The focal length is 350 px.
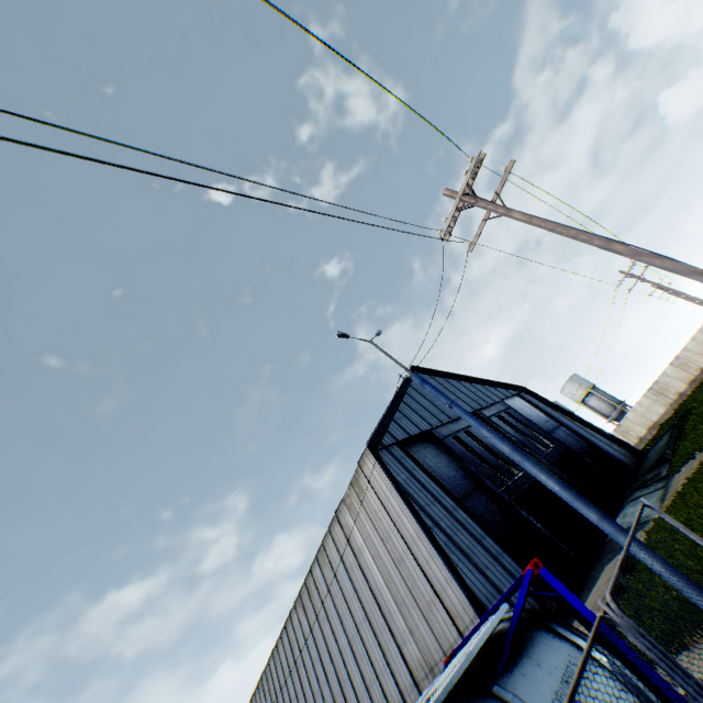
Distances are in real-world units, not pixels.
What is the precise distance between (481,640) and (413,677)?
16.2 m

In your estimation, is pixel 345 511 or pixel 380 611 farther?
pixel 345 511

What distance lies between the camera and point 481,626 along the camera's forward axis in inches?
208

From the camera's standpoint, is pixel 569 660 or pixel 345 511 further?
pixel 345 511

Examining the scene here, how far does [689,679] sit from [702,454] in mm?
20248

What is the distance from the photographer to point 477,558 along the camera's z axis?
620 inches

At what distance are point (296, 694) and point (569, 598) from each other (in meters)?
30.0

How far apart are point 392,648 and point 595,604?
9734 millimetres

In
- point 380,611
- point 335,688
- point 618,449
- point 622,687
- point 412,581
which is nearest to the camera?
point 622,687

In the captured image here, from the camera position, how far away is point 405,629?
1630 cm

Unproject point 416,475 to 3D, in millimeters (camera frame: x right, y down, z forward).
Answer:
(3582, 6773, 19266)

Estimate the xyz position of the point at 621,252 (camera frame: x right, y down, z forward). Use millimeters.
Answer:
(5484, -2022, 7148)

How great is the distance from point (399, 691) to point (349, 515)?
784cm

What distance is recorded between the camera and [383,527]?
59.0ft

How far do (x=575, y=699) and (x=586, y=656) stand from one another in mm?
548

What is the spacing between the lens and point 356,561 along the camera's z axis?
64.4ft

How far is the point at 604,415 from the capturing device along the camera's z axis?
179 feet

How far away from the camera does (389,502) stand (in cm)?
1770

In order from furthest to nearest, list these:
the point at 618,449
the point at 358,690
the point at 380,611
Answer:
the point at 618,449, the point at 358,690, the point at 380,611

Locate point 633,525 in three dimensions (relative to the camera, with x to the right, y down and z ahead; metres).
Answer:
(5.07, 3.13, 6.33)

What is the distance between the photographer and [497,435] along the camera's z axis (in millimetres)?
8547

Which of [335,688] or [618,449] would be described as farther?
[618,449]

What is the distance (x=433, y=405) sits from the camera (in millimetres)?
26641
